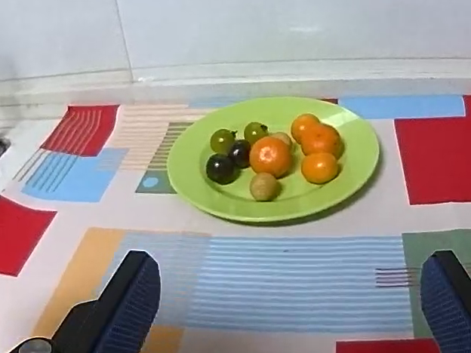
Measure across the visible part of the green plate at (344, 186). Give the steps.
Physical span ≈ 21.5 cm
Edge pixels: (168, 161), (380, 161)
Span in the image = 380 - 168 = 212 px
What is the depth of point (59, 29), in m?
0.56
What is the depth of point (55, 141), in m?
0.54
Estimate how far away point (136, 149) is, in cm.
52.8
